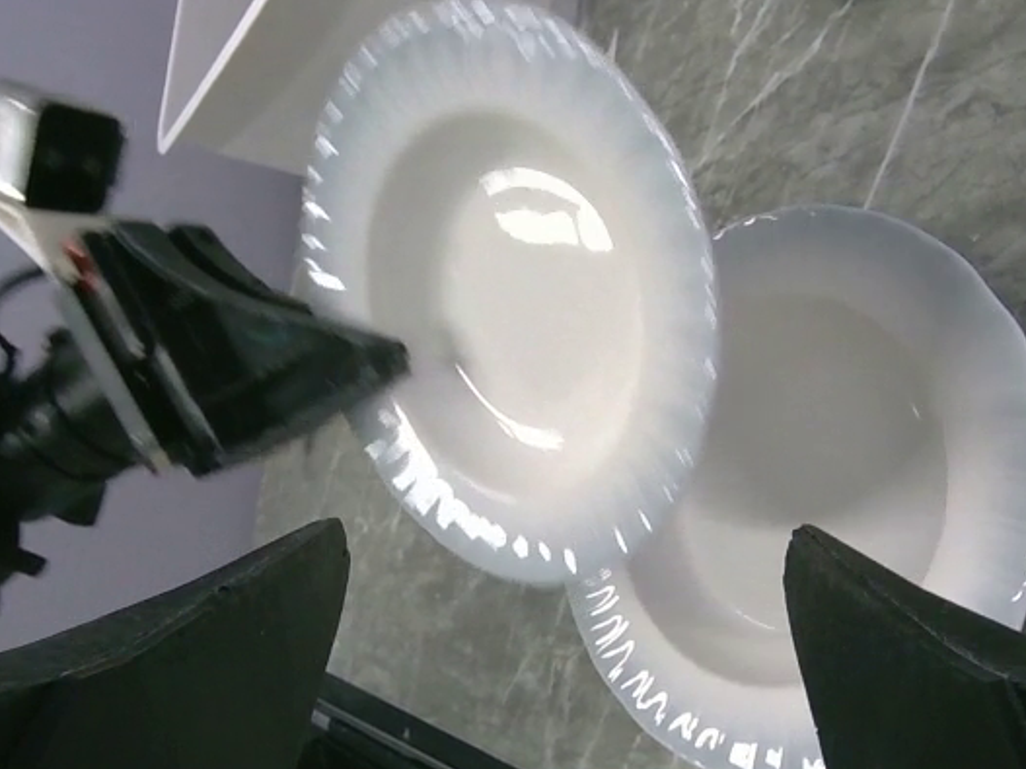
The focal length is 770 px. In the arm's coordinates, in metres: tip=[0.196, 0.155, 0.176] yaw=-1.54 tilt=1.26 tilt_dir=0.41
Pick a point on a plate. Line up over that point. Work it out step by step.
Plate: pixel (880, 413)
Spot straight below the gripper: (963, 574)
Error right in the picture ≈ -0.024 m
Error up in the picture ≈ 0.061 m
Picture right, in the arm's axes = (cos(yaw), sin(yaw)) = (cos(-1.54), sin(-1.54)) = (0.031, -1.000)
Picture up, in the arm's axes = (-sin(yaw), cos(yaw)) = (1.000, 0.031)
Move = error right * picture right + error up * picture up = -0.024 * (0.031, -1.000) + 0.061 * (1.000, 0.031) = (0.060, 0.026) m
Target = tip + move = (0.196, 0.155) + (0.060, 0.026) = (0.256, 0.181) m
Distance to move = sqrt(0.060^2 + 0.026^2) = 0.065 m
Already lined up (within 0.02 m)? 0.065 >= 0.02, so no
